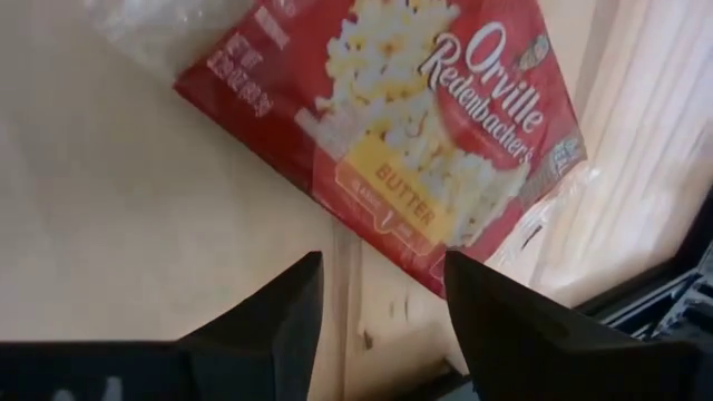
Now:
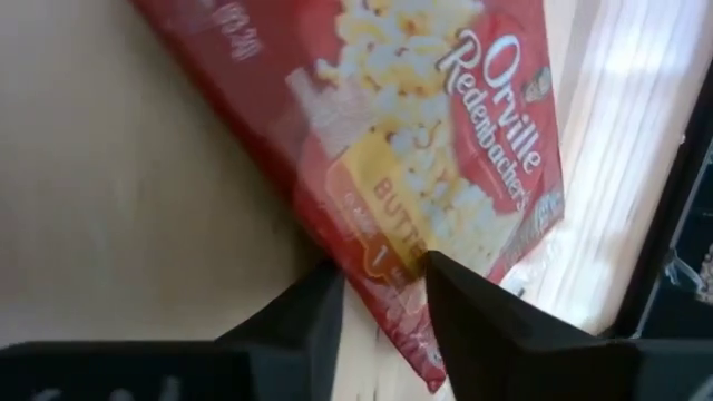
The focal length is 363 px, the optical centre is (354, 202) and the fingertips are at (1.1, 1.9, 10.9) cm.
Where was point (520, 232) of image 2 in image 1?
[532, 179]
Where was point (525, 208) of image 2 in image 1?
[530, 161]
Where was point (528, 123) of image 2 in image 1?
[526, 88]
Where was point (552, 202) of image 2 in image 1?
[569, 147]
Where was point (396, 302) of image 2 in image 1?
[406, 248]
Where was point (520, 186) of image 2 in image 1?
[522, 144]
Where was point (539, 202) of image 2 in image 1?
[552, 150]
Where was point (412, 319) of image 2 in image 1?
[423, 259]
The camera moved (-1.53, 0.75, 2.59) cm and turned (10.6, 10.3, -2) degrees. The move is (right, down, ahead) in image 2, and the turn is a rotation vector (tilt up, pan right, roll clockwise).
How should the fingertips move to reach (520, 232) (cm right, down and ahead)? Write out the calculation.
Same point in image 1: (532, 179)
Lens distortion: small
Without the rotation = (532, 179) rotated by (-10.6, -10.3, 2) degrees = (457, 251)
Parallax in x = 457 - 520 = -63 px
Pixels from centre = 457 - 354 = 103 px
Depth = (focal length * move right - pixels from centre * move ahead) / parallax = (363 * (-1.53) - 103 * 2.59) / (-63) = (-555.39 - 266.77) / (-63) = -822.16 / (-63) = 13.1 cm
Right of the camera = (x - centre x) * depth / focal length = (520 - 354) * 13.1 / 363 = 6.0 cm
Down from the camera = (y - centre y) * depth / focal length = (232 - 202) * 13.1 / 363 = 1.1 cm
From the fingertips = (right, down, depth) - fingertips = (6.0, 1.1, 13.1) - (1.1, 1.9, 10.9) = (4.9, -0.8, 2.2) cm
If I closed now, would that point be between the fingertips? no
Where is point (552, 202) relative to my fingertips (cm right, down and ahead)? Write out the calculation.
Same point in image 1: (569, 147)
Lens distortion: small
Without the rotation = (569, 147) rotated by (-10.6, -10.3, 2) degrees = (488, 222)
Parallax in x = 488 - 552 = -64 px
Pixels from centre = 488 - 354 = 134 px
Depth = (focal length * move right - pixels from centre * move ahead) / parallax = (363 * (-1.53) - 134 * 2.59) / (-64) = (-555.39 - 347.06) / (-64) = -902.45 / (-64) = 14.1 cm
Right of the camera = (x - centre x) * depth / focal length = (552 - 354) * 14.1 / 363 = 7.7 cm
Down from the camera = (y - centre y) * depth / focal length = (202 - 202) * 14.1 / 363 = 0.0 cm
From the fingertips = (right, down, depth) - fingertips = (7.7, 0.0, 14.1) - (1.1, 1.9, 10.9) = (6.6, -1.9, 3.2) cm
If I closed now, would that point be between the fingertips? no
